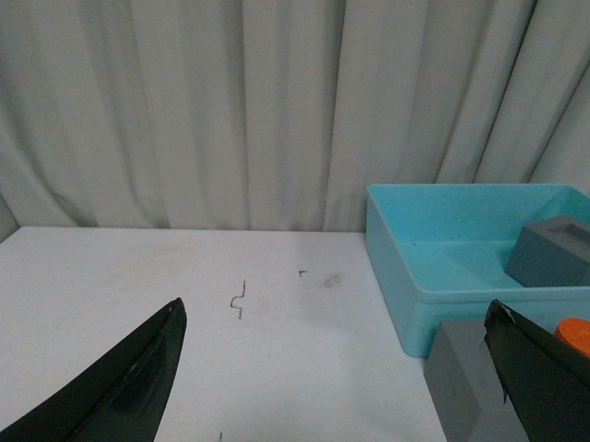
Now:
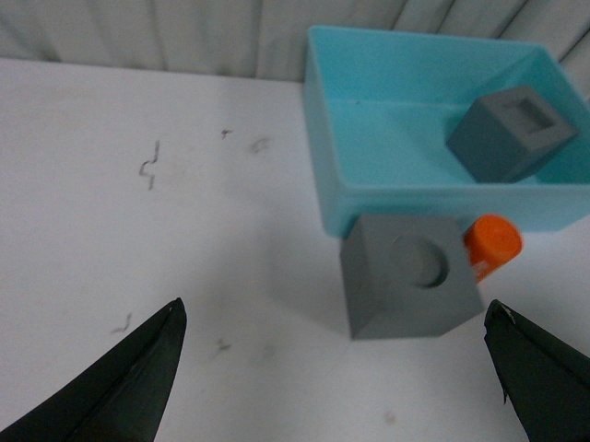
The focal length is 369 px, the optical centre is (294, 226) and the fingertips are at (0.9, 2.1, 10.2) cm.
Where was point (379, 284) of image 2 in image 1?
[475, 382]
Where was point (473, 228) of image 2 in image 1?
[558, 332]
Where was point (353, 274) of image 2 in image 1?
[444, 381]
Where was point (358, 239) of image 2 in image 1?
[443, 343]
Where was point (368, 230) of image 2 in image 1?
[451, 333]
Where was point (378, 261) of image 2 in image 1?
[469, 359]
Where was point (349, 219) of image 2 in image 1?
[429, 332]
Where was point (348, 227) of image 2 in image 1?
[429, 341]
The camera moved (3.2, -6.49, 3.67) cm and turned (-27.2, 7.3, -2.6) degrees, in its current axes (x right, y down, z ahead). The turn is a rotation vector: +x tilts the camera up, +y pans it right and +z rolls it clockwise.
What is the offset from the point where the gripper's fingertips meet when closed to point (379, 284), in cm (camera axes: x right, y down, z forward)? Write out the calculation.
Same point in image 1: (475, 382)
Lens distortion: small
With the camera's turn undone = (475, 382) rotated by (27.2, -7.3, 2.6) degrees = (405, 201)
Shift in y = 201 - 284 = -83 px
Pixels from centre = 201 - 226 = -25 px
Depth = (focal length · move down - pixels from centre · move ahead) / shift = (369 · (-6.49) - (-25) · 3.67) / (-83) = (-2394.81 - (-91.75)) / (-83) = -2303.06 / (-83) = 27.7 cm
Right of the camera = (x - centre x) · depth / focal length = (379 - 294) · 27.7 / 369 = 6.4 cm
Down from the camera = (y - centre y) · depth / focal length = (284 - 226) · 27.7 / 369 = 4.4 cm
Offset = (right, down, depth) - fingertips = (6.4, 4.4, 27.7) - (0.9, 2.1, 10.2) = (5.5, 2.3, 17.5) cm
Between the fingers? no
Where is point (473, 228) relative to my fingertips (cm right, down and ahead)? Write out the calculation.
Same point in image 1: (558, 332)
Lens distortion: small
With the camera's turn undone = (558, 332) rotated by (27.2, -7.3, 2.6) degrees = (486, 162)
Shift in y = 162 - 228 = -66 px
Pixels from centre = 162 - 226 = -64 px
Depth = (focal length · move down - pixels from centre · move ahead) / shift = (369 · (-6.49) - (-64) · 3.67) / (-66) = (-2394.81 - (-234.88)) / (-66) = -2159.93 / (-66) = 32.7 cm
Right of the camera = (x - centre x) · depth / focal length = (473 - 294) · 32.7 / 369 = 15.9 cm
Down from the camera = (y - centre y) · depth / focal length = (228 - 226) · 32.7 / 369 = 0.2 cm
Offset = (right, down, depth) - fingertips = (15.9, 0.2, 32.7) - (0.9, 2.1, 10.2) = (15.0, -1.9, 22.5) cm
Between the fingers? no
